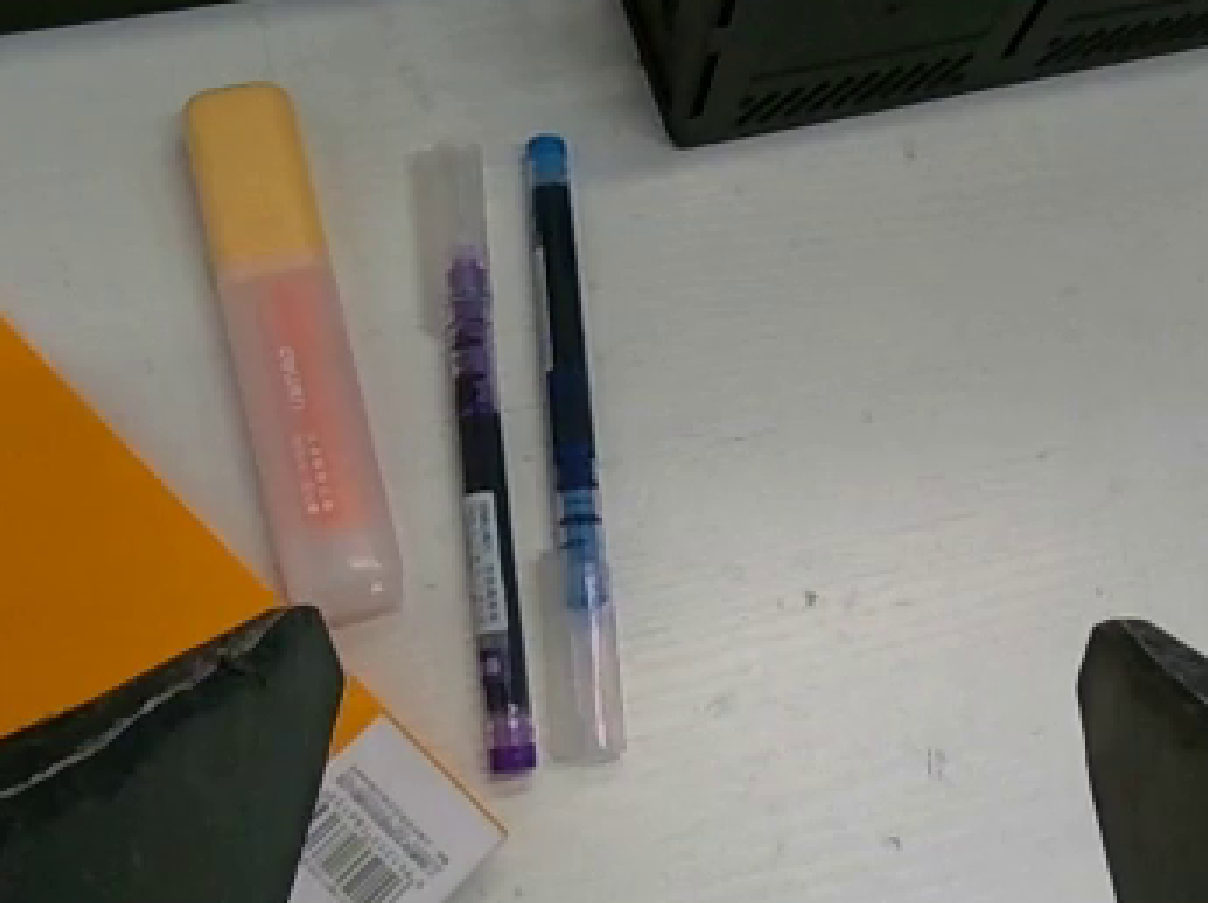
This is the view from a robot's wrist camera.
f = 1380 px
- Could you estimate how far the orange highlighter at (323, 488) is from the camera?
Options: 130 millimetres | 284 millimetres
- 284 millimetres
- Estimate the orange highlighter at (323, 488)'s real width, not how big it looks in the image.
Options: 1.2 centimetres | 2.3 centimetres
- 2.3 centimetres
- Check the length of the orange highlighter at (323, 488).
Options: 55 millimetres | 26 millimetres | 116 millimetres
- 116 millimetres
